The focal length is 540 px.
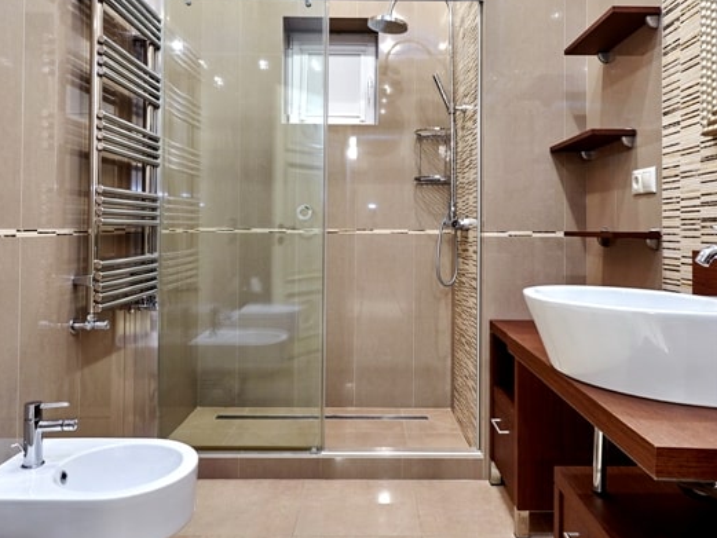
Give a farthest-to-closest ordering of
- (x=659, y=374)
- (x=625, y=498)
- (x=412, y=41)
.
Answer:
(x=412, y=41) > (x=625, y=498) > (x=659, y=374)

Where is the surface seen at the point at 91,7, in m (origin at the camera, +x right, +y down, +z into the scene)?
(-0.93, -0.92, 1.93)

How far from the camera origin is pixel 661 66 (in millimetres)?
1715

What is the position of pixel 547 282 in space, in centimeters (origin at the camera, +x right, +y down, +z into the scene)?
(87, 6, 244)

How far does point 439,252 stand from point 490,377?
1.06 meters

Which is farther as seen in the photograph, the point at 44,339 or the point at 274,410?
the point at 274,410

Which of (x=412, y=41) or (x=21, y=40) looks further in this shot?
(x=412, y=41)

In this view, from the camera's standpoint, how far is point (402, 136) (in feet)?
10.9

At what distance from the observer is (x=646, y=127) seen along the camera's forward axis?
183 cm

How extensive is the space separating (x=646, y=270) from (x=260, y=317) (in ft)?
5.42

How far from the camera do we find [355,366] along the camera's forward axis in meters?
3.43

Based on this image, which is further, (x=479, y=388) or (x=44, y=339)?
(x=479, y=388)

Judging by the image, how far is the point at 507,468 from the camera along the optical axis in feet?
6.97

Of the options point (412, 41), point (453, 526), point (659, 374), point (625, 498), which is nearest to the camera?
point (659, 374)

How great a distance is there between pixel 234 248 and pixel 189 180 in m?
0.37

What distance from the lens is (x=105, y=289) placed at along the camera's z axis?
1.99 m

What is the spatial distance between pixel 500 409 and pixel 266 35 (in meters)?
1.96

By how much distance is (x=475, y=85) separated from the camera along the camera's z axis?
2584mm

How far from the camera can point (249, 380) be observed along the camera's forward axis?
259 centimetres

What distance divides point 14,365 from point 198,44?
63.1 inches

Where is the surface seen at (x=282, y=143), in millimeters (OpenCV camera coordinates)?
(-339, -578, 2481)

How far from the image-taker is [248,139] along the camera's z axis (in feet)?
8.23

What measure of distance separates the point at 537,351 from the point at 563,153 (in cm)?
119
